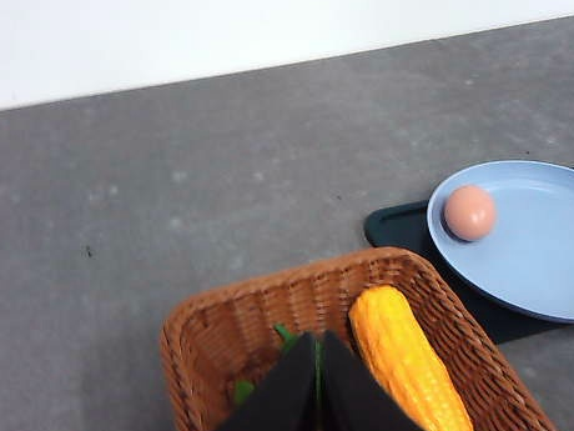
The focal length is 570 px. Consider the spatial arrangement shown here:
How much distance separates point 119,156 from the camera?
2.091 ft

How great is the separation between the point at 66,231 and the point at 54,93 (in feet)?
0.848

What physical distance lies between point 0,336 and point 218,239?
0.189 metres

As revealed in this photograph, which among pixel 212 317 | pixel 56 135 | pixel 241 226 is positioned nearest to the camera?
pixel 212 317

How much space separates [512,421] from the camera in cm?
33.2

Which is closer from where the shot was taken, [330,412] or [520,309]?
[330,412]

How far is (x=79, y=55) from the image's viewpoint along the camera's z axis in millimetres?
707

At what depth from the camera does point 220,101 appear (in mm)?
723

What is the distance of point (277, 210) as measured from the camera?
1.849 feet

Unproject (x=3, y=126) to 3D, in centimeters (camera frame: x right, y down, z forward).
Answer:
(-32.9, -10.3, 68.6)

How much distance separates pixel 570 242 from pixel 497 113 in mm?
240

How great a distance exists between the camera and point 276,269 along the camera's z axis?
1.651 ft

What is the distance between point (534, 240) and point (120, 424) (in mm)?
379

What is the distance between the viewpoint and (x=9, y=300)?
19.13 inches

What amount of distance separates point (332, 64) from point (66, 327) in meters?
0.511

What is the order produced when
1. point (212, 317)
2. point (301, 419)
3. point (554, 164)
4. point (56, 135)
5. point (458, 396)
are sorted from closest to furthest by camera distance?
1. point (301, 419)
2. point (458, 396)
3. point (212, 317)
4. point (554, 164)
5. point (56, 135)

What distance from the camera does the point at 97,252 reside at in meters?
0.525

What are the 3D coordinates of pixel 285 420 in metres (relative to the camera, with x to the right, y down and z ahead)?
(0.000, 0.031, 0.088)

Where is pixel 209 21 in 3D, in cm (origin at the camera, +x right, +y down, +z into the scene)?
(-9.9, -24.7, 73.2)

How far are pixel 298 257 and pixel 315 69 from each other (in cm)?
36.8

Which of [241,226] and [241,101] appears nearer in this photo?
[241,226]

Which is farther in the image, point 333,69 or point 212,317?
point 333,69

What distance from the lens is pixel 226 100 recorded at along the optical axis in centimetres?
72.6
